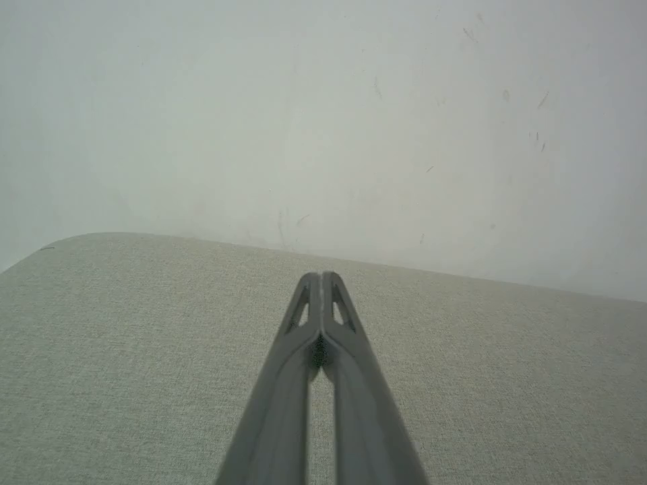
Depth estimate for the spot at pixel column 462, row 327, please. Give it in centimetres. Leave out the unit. 35.4
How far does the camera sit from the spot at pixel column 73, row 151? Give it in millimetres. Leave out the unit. 540
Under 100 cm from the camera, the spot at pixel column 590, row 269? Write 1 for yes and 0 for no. 1
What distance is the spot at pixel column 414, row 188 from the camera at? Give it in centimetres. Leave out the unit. 57.8
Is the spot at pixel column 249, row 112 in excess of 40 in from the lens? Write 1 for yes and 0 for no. 0
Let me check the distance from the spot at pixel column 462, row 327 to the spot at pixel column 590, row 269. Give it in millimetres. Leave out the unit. 510
